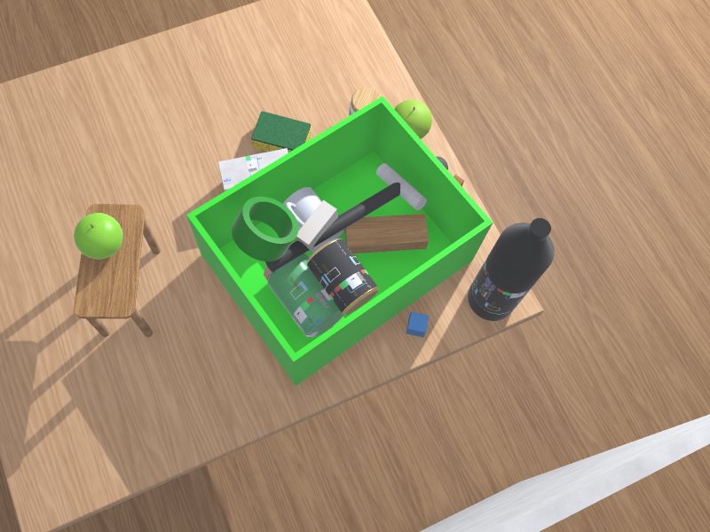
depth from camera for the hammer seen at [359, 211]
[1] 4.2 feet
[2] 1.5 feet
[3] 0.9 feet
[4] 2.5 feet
1
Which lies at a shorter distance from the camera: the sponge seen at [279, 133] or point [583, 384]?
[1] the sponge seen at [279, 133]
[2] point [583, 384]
1
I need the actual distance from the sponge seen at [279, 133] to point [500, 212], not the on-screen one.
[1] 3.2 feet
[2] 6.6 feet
1
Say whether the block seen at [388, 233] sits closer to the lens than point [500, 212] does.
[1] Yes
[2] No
1
